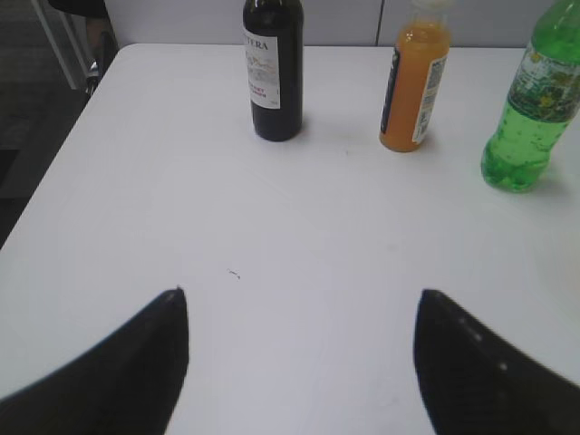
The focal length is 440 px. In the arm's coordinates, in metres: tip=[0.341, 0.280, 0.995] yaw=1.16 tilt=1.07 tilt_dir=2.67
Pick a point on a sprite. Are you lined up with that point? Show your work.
Sprite: pixel (542, 103)
Going straight down, the gripper lands: below the picture
Offset right in the picture: about 0.206 m
Offset up in the picture: about 0.246 m
Picture right, in the arm's axes = (cos(yaw), sin(yaw)) = (cos(1.16), sin(1.16)) = (0.399, 0.917)
Picture up, in the arm's axes = (-sin(yaw), cos(yaw)) = (-0.917, 0.399)
Move = offset right * picture right + offset up * picture up = 0.206 * (0.399, 0.917) + 0.246 * (-0.917, 0.399) = (-0.143, 0.287) m
New position = tip + move = (0.341, 0.280) + (-0.143, 0.287) = (0.198, 0.567) m
Distance to move = sqrt((-0.143)^2 + 0.287^2) = 0.321 m
Lined up (within 0.02 m)? 0.321 >= 0.02, so no
